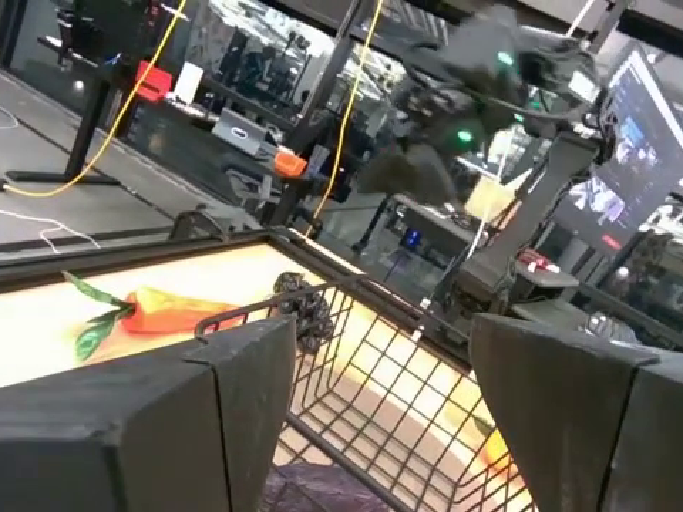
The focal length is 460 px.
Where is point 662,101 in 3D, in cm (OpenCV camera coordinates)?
(70.8, -34.1, 101.3)

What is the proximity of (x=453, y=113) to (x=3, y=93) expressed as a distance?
4.158m

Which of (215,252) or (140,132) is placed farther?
(140,132)

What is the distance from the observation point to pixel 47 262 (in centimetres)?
45.2

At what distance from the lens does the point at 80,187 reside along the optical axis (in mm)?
2623

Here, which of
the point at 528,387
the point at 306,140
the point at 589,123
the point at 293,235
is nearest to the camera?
the point at 528,387

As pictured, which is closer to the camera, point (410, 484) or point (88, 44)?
point (410, 484)

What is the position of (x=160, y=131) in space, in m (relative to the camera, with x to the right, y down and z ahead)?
(-1.386, -0.950, 3.505)

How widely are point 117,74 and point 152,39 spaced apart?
0.738ft

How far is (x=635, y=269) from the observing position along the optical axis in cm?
303.2

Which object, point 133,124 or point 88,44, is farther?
point 133,124

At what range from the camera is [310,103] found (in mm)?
2982

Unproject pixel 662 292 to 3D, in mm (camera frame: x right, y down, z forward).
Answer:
(2107, 239, 3007)

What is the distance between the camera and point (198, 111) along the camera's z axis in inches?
82.70

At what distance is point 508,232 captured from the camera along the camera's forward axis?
73.2cm

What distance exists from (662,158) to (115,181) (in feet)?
9.347

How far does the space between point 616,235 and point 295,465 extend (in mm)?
1246

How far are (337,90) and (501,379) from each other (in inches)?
123.88

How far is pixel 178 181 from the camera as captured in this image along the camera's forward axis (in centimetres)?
351.4

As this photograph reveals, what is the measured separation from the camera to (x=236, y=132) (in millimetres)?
1973

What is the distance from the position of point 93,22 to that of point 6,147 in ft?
3.651

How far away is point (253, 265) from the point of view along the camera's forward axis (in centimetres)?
76.0

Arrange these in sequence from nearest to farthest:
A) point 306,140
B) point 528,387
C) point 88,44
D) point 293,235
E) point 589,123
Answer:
point 528,387 < point 589,123 < point 293,235 < point 88,44 < point 306,140
